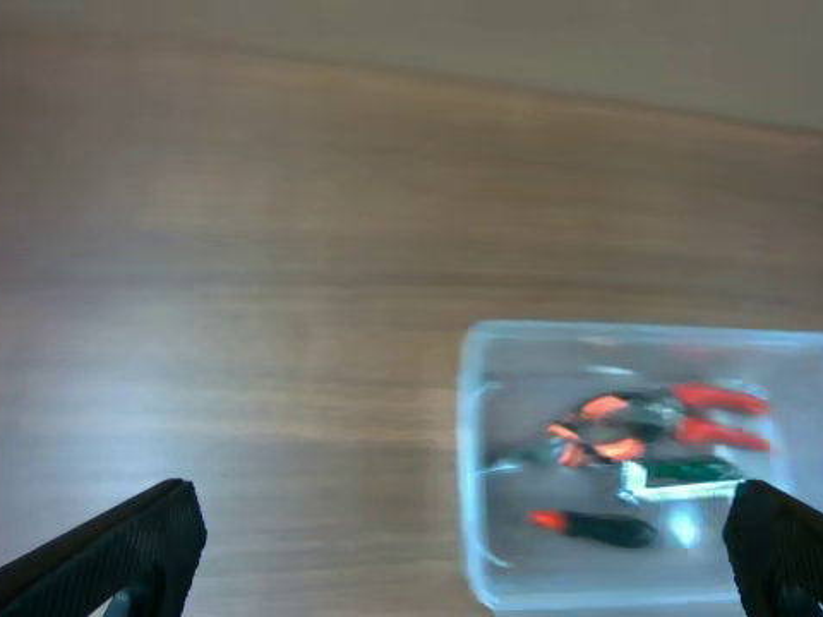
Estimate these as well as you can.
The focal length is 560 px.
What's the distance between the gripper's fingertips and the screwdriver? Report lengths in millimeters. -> 389 mm
